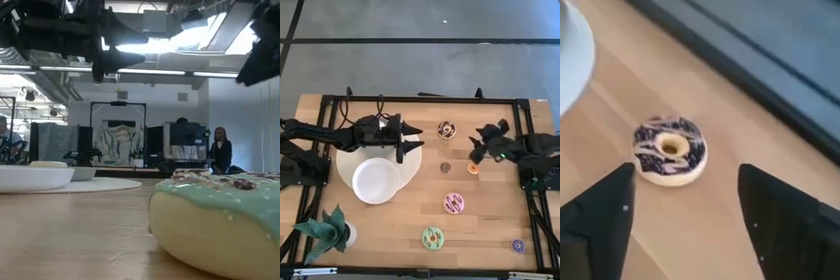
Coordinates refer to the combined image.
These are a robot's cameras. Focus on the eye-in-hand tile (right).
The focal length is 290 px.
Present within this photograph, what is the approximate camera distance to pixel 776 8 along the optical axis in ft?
7.22

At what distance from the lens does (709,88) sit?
1.336 ft

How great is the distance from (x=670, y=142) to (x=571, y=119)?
123 millimetres

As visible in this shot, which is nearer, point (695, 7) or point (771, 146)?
point (771, 146)

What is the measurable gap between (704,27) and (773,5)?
0.67 m

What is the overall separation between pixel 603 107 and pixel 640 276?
19.7 centimetres

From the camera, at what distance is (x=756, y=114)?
0.40m

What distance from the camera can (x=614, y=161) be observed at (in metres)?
0.31

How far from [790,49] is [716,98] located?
174.1 cm

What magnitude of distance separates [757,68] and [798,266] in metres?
1.81

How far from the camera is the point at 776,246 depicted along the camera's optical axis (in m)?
0.08

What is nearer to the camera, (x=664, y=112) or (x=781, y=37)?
(x=664, y=112)

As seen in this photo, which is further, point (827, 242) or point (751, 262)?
point (751, 262)

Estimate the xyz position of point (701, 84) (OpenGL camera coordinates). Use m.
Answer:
(0.001, 0.077, -0.407)

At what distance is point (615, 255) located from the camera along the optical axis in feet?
0.25

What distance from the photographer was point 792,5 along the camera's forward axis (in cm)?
227.7

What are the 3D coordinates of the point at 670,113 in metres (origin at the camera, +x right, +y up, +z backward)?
(-0.038, 0.034, -0.368)

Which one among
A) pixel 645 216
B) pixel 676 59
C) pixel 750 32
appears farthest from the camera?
pixel 750 32

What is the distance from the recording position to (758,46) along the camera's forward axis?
190.9cm

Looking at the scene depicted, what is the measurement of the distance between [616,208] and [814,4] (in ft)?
8.74

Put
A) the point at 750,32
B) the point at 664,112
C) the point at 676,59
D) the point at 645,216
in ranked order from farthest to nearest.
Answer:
1. the point at 750,32
2. the point at 676,59
3. the point at 664,112
4. the point at 645,216

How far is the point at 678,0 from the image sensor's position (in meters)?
2.03

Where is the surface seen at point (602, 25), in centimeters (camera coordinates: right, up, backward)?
(-15.0, 17.7, -43.0)
